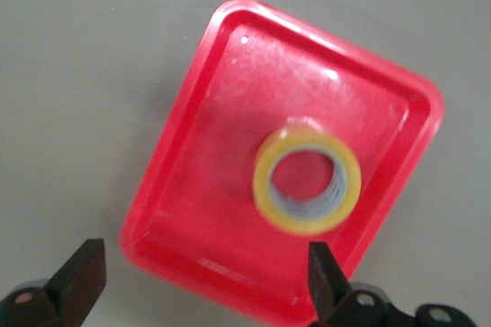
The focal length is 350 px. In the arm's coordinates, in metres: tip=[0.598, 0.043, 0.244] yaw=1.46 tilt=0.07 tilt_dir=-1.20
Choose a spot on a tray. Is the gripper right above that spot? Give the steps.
Tray: at (214, 167)
Where the gripper would land: (233, 144)
Offset right in the picture ≈ -0.024 m
Offset up in the picture ≈ -0.029 m
Picture right, in the arm's axes = (cos(yaw), sin(yaw)) = (cos(1.46), sin(1.46)) = (0.111, 0.994)
Picture up, in the arm's axes = (-sin(yaw), cos(yaw)) = (-0.994, 0.111)
Move = offset right * picture right + offset up * picture up = -0.024 * (0.111, 0.994) + (-0.029) * (-0.994, 0.111) = (0.026, -0.027) m
New position = tip + move = (0.598, 0.043) + (0.026, -0.027) = (0.624, 0.016) m
Distance to move = sqrt(0.026^2 + (-0.027)^2) = 0.037 m
Lined up (within 0.02 m)? 0.037 >= 0.02, so no
